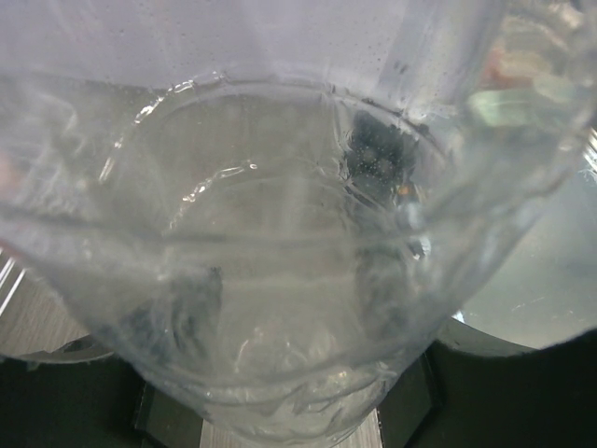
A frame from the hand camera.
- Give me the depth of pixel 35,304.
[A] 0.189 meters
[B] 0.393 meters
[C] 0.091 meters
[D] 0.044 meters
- B
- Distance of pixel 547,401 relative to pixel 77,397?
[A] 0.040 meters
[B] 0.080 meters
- A
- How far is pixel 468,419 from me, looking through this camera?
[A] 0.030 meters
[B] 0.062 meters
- A
